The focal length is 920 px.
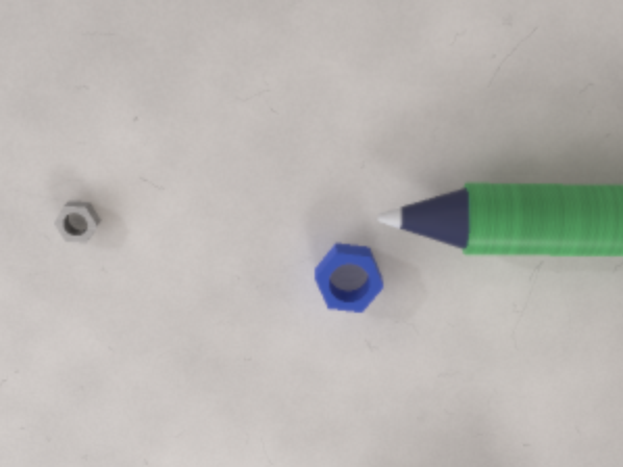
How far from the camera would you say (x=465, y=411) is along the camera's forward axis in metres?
0.26

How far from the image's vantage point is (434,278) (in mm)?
249

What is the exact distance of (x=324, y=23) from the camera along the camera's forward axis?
229mm

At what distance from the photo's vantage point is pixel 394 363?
0.26 metres

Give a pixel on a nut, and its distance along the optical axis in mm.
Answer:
(69, 228), 245 mm

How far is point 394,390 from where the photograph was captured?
260 mm

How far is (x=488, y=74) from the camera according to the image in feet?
0.76

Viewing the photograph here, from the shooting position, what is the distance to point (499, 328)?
254 millimetres

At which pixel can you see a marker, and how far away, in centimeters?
[567,219], 22.5 centimeters

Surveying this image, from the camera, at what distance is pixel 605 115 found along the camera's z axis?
0.770ft
